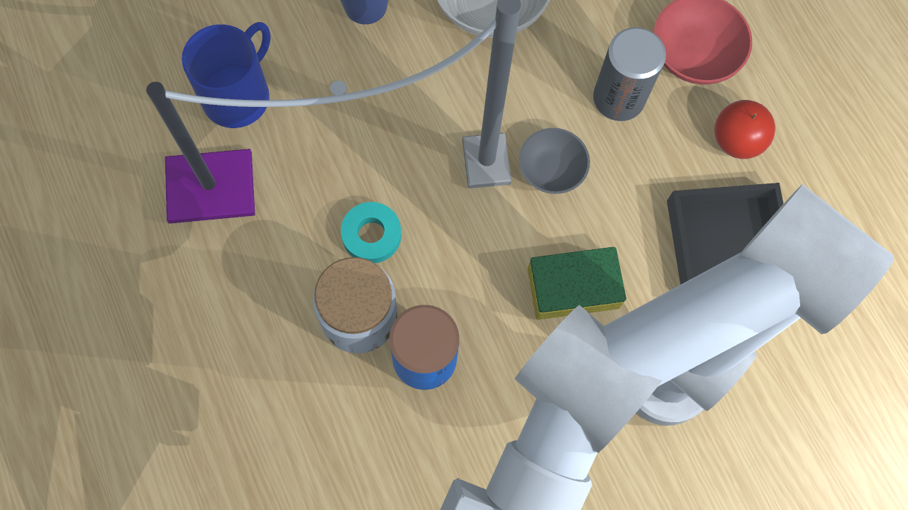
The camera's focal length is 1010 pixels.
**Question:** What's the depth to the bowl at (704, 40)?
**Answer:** 1.30 m.

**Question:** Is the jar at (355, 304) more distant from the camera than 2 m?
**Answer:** no

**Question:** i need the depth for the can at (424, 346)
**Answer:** The can at (424, 346) sits about 1.06 m away.

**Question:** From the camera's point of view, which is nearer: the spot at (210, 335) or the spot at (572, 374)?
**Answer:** The spot at (572, 374) is closer.

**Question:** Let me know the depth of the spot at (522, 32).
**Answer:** 1.30 m from the camera.

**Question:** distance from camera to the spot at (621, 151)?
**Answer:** 1.25 m or so.

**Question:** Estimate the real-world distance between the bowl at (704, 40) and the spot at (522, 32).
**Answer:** Around 0.23 m.

